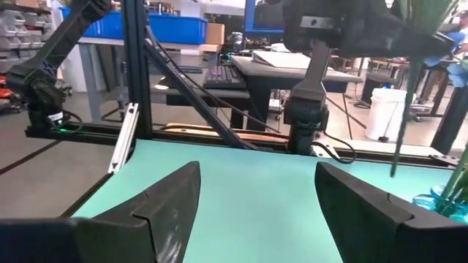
How do I get my jaws over to the vase at column 452, row 209? Need all three directions. I need it in meters. Roughly is fine. Format: JSON Use signs: + is right and up and forward.

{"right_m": 0.19, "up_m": -0.09, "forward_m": 0.08}

